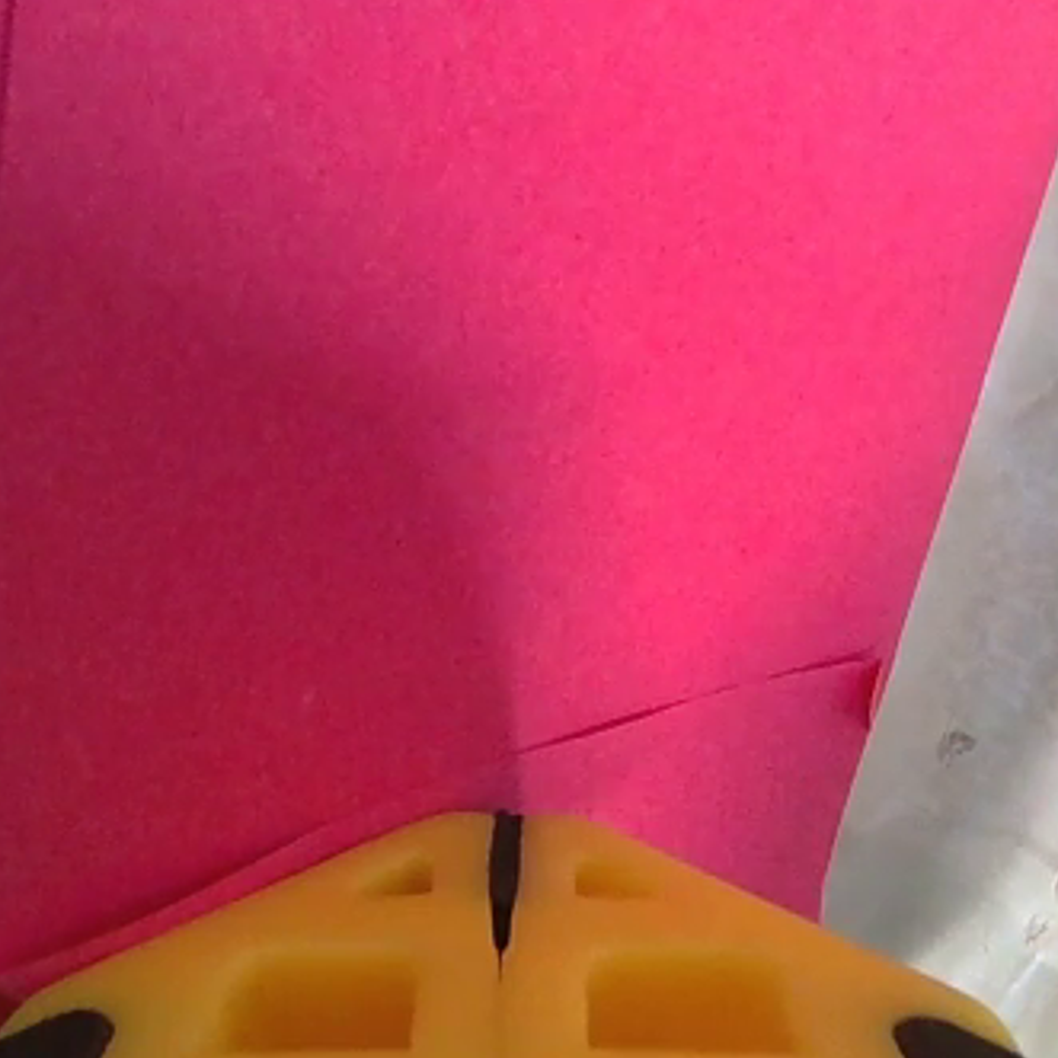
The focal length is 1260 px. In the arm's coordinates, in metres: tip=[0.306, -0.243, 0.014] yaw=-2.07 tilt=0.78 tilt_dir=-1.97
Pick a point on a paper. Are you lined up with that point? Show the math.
Paper: pixel (544, 222)
Spot straight below the gripper: (480, 867)
Error right in the image ≈ 0.004 m
Error up in the image ≈ 0.049 m
Image right, in the arm's axes = (cos(yaw), sin(yaw)) = (cos(-2.07), sin(-2.07)) = (-0.479, -0.878)
Image up, in the arm's axes = (-sin(yaw), cos(yaw)) = (0.878, -0.479)
Move = error right · image right + error up · image up = 0.004 · (-0.479, -0.878) + 0.049 · (0.878, -0.479) = (0.041, -0.027) m
Target = tip + move = (0.306, -0.243) + (0.041, -0.027) = (0.347, -0.270) m
Distance to move = √(0.041² + (-0.027)²) = 0.049 m
Lined up (within 0.02 m)? 0.049 ≥ 0.02, so no
